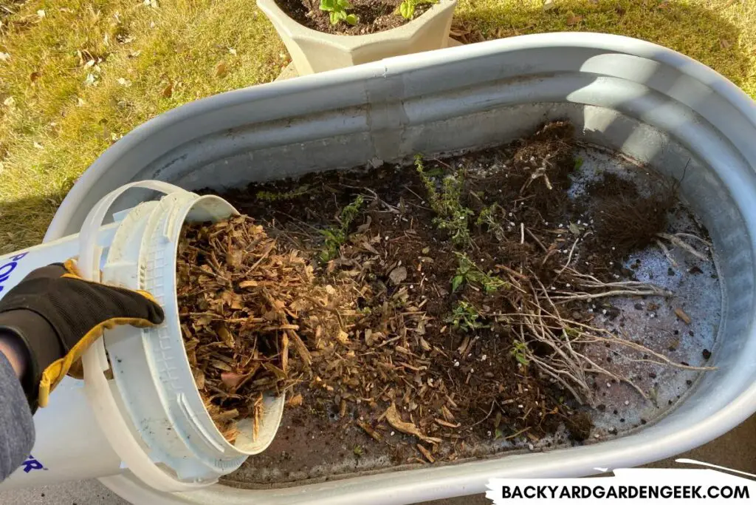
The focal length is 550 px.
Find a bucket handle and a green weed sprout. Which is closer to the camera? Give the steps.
Bucket handle: at (102, 364), depth ≈ 53.2 cm
Green weed sprout: at (447, 204), depth ≈ 83.4 cm
Depths: 53.2 < 83.4
Closer to the camera: bucket handle
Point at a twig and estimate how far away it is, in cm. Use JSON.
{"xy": [682, 245], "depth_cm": 82.2}
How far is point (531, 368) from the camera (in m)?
0.791
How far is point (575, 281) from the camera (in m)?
0.823
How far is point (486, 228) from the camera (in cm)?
85.2
